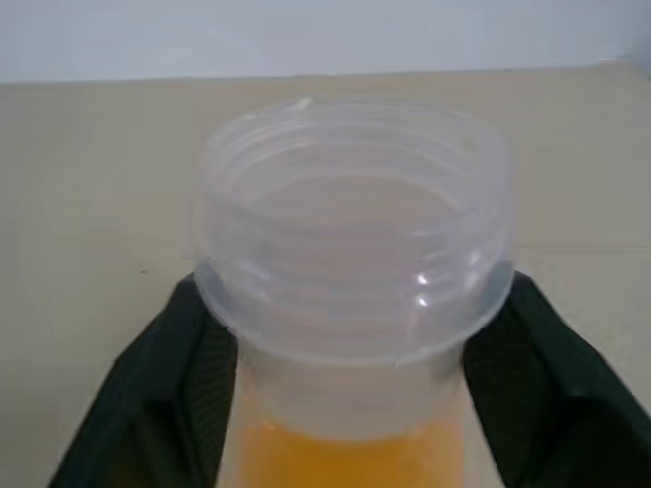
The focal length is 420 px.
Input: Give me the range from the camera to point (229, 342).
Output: 7.8 centimeters
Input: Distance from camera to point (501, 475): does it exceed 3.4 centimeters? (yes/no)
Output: yes
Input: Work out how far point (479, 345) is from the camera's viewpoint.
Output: 7.7 centimeters
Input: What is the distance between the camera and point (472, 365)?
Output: 8.1 centimeters
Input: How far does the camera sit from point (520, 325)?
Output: 6.9 centimeters
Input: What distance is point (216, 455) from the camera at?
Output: 7.1 centimeters
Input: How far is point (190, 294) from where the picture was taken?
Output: 7.4 centimeters
